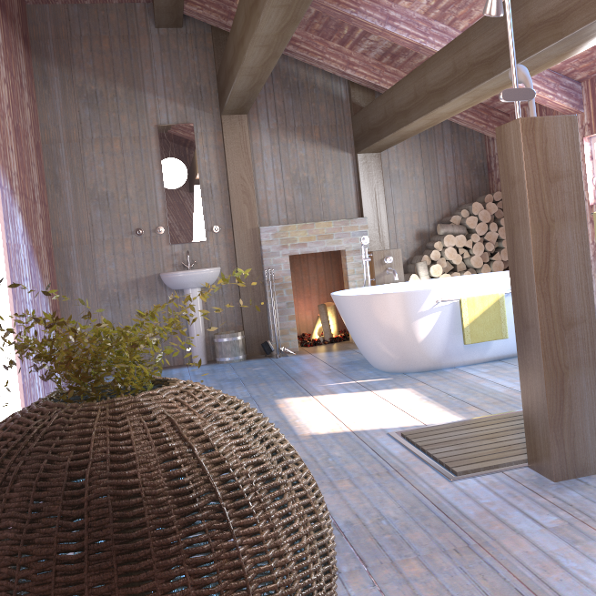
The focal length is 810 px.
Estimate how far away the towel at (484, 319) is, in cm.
610.8
